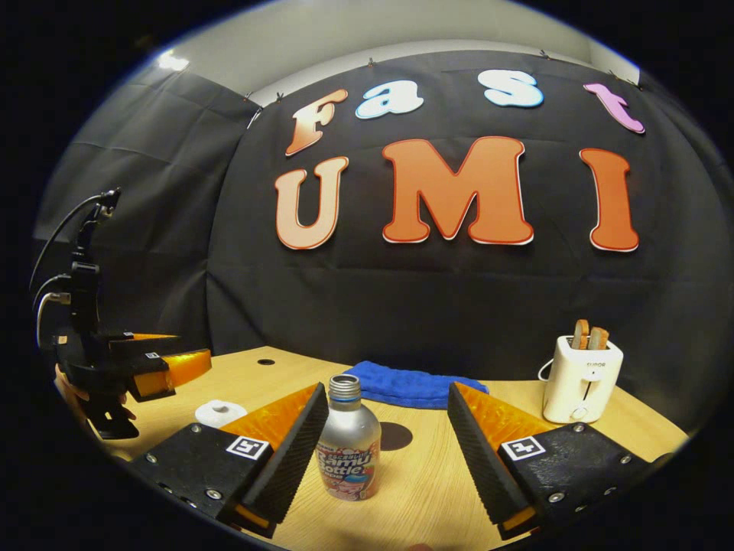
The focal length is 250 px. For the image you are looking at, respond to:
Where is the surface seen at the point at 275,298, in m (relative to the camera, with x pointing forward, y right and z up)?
(0.730, -0.287, -0.081)

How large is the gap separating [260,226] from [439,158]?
602 mm

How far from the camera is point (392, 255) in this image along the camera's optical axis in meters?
0.565

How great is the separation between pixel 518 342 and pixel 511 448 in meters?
0.489

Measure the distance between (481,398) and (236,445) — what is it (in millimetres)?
126

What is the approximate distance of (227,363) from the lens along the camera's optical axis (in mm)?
575

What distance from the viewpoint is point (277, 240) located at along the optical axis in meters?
0.726

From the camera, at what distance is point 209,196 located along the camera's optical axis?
82.2 centimetres

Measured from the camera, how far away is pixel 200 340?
711 mm

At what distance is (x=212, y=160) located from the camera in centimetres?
82.0

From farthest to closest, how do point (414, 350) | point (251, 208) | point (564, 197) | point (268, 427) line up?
point (251, 208), point (414, 350), point (564, 197), point (268, 427)

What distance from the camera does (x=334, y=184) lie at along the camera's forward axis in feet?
2.108

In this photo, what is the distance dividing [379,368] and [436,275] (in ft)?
0.946

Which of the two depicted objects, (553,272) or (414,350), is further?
(414,350)

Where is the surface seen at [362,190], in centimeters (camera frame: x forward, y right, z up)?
(60.2, -1.6, 24.8)

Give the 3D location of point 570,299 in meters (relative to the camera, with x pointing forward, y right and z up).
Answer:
(0.381, 0.423, -0.054)

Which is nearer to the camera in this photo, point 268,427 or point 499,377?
point 268,427

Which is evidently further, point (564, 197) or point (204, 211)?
point (204, 211)

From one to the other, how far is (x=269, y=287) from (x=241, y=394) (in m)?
0.409

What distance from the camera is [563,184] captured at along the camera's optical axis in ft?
1.216

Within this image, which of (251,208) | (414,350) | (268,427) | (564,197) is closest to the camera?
(268,427)

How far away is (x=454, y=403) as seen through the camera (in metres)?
0.121

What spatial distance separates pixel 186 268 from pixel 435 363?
0.878 meters
